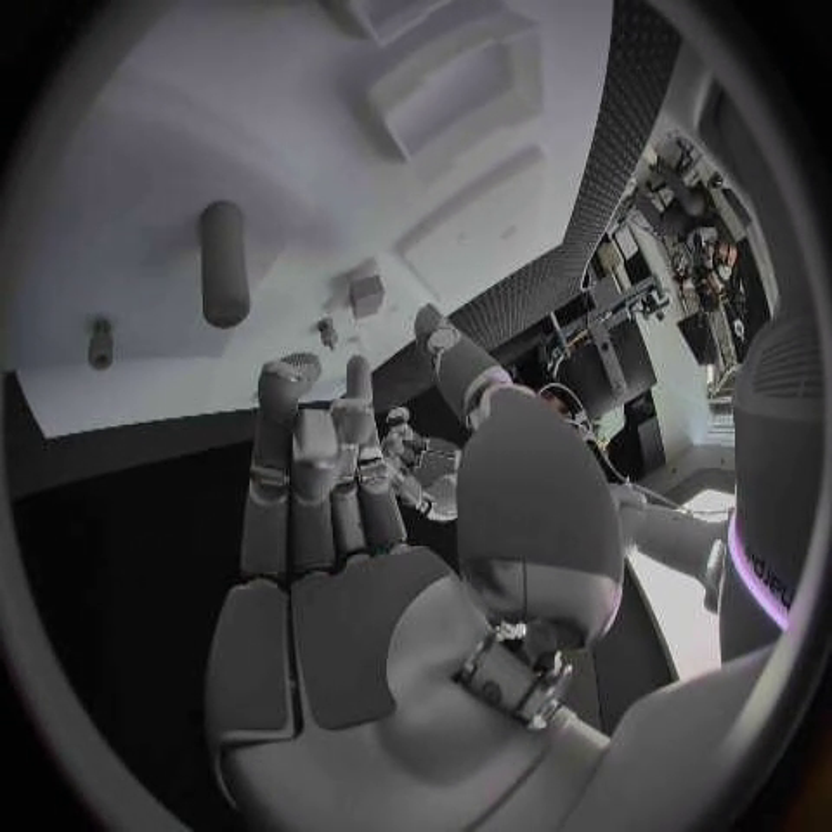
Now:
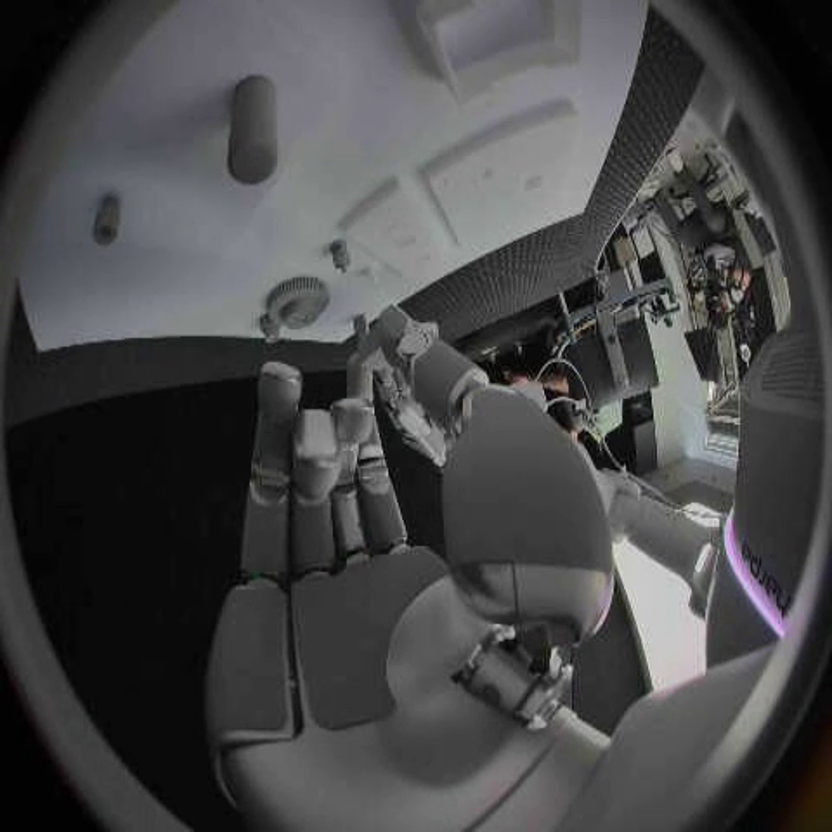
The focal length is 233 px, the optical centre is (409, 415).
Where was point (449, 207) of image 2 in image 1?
[428, 272]
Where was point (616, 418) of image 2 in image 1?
[618, 422]
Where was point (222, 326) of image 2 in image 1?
[222, 404]
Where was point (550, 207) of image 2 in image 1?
[528, 247]
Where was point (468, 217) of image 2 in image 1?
[448, 276]
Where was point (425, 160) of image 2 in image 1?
[398, 236]
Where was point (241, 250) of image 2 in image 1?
[233, 341]
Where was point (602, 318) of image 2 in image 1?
[593, 327]
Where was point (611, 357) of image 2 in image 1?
[606, 365]
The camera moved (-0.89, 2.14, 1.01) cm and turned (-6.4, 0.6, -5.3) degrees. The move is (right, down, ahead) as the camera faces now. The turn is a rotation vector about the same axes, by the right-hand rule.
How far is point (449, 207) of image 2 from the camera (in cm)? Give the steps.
Match in image 1: (428, 272)
Lens distortion: too large to triangulate
Depth ~ 15.6 cm
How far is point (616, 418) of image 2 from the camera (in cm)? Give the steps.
Match in image 1: (618, 422)
Lens distortion: too large to triangulate
Depth ~ 140.3 cm
